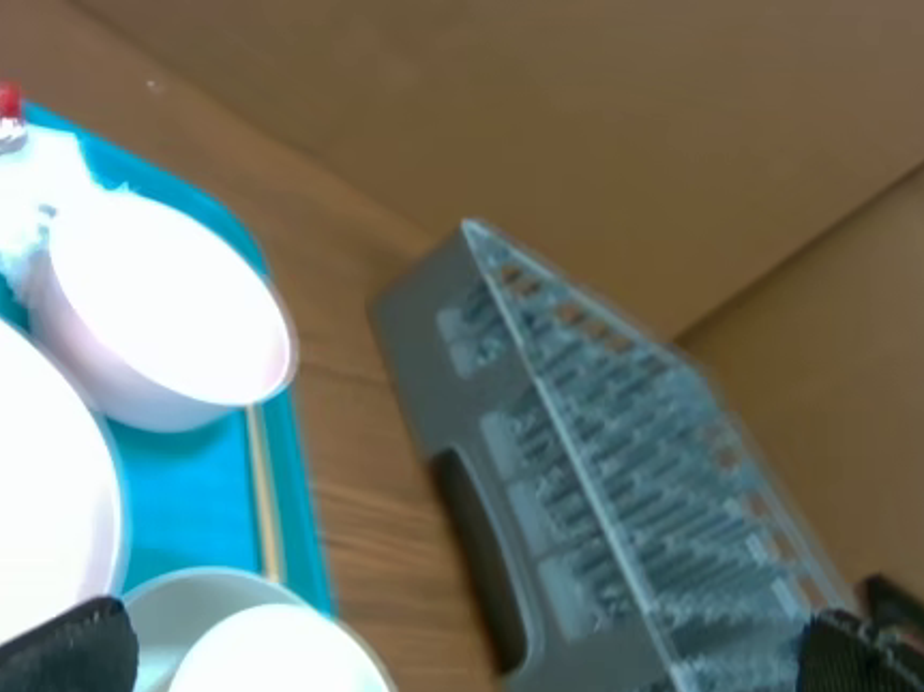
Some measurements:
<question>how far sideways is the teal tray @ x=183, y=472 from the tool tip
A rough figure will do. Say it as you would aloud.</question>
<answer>left: thirteen centimetres</answer>
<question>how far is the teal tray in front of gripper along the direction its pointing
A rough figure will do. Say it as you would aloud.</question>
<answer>twenty centimetres</answer>
